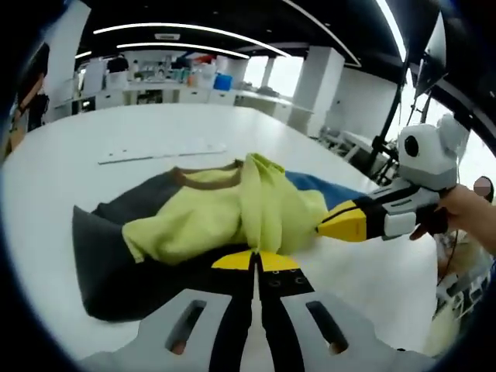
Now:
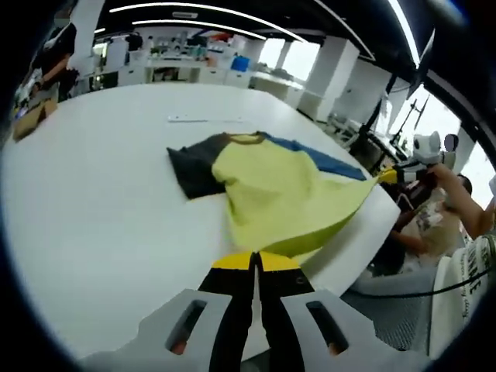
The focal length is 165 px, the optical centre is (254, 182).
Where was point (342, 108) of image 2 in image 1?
[333, 120]
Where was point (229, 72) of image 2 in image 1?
[211, 92]
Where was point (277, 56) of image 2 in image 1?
[262, 75]
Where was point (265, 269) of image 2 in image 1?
on the gripper
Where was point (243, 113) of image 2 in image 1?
[218, 137]
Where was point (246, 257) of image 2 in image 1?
on the gripper
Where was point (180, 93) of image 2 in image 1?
[139, 116]
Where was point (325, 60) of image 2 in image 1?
[310, 73]
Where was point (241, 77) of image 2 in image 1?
[224, 97]
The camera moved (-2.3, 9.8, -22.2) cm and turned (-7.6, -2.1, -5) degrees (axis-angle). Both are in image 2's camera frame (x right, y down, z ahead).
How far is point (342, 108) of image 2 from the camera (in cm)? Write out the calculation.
Match in image 1: (333, 120)
Lens distortion: too large to triangulate
Estimated depth ≈ 407.3 cm
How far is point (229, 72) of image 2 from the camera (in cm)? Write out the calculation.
Match in image 1: (211, 92)
Lens distortion: too large to triangulate
Estimated depth ≈ 197.9 cm
